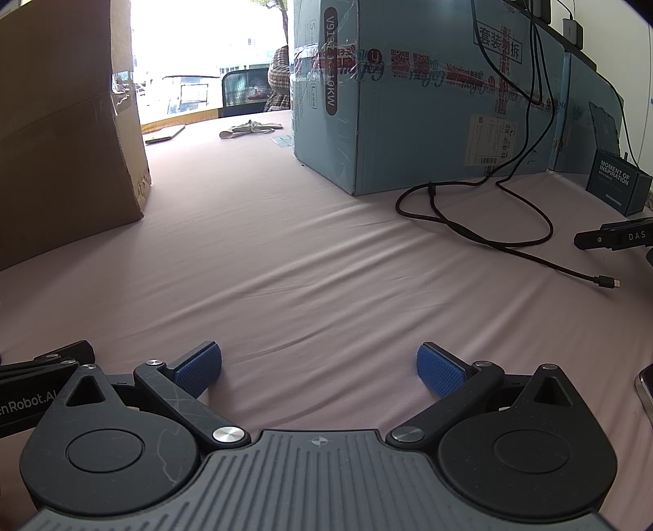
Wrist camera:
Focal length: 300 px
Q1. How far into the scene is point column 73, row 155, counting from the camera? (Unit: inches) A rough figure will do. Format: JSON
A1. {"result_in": 8}

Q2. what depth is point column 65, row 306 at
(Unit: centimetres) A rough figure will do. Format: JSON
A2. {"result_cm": 18}

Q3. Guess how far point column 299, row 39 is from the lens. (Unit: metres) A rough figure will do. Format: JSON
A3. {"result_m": 0.29}

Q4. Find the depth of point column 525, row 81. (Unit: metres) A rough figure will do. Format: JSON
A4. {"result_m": 0.32}

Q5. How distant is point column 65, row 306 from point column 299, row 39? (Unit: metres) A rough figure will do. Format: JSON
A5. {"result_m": 0.38}

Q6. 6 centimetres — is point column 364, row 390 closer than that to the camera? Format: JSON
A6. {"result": false}

